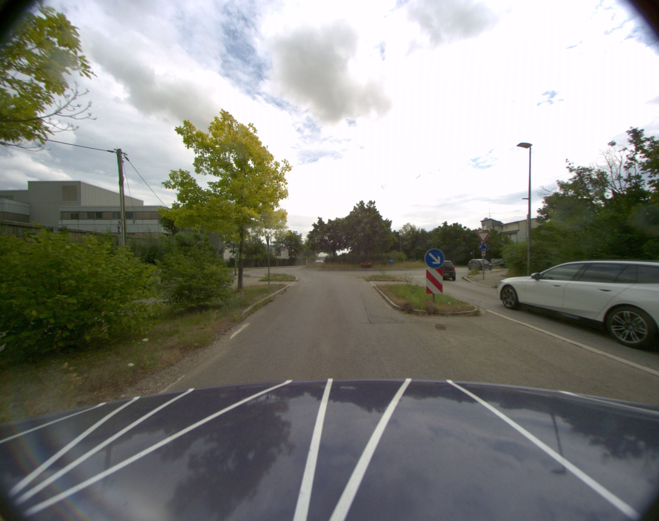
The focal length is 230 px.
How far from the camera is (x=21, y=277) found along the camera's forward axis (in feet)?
10.8

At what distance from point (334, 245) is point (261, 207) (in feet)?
104

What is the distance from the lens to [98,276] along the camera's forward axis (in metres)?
3.79

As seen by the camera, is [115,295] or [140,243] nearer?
[115,295]

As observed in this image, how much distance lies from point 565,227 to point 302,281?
52.1 ft

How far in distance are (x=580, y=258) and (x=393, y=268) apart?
19.1 meters

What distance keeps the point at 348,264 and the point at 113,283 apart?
29399 millimetres

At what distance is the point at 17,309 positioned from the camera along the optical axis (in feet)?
10.5

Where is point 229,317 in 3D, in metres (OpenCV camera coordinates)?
(-2.72, 1.46, 6.19)

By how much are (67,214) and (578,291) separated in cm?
7417

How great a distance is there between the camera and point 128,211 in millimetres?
47399

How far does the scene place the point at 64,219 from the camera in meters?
47.7

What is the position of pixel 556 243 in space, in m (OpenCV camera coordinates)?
(12.19, -1.08, 12.49)

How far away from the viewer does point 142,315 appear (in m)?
4.29

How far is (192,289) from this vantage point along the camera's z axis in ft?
19.6

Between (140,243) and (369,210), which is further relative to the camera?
(369,210)

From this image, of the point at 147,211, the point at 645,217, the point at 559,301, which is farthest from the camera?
the point at 147,211

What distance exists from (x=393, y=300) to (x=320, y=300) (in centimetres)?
291

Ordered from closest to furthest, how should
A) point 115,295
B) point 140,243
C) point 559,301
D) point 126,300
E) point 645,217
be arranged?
point 115,295, point 126,300, point 559,301, point 645,217, point 140,243

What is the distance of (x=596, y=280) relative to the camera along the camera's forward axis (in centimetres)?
502

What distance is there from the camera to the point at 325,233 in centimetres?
3512

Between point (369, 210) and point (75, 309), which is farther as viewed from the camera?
point (369, 210)

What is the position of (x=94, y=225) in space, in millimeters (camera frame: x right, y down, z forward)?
(-48394, -7692, 47450)
